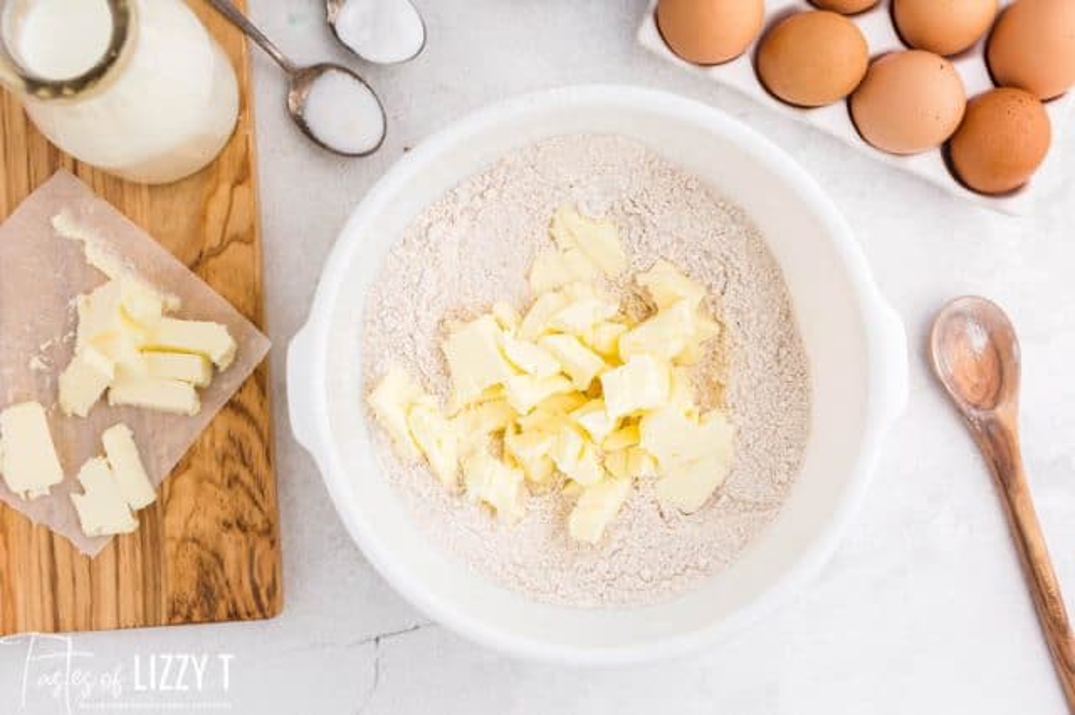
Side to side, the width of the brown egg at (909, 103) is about 46 millimeters.
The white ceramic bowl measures 266 millimeters across.
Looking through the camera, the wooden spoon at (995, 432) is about 765 millimeters away.
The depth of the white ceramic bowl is 711 millimeters.
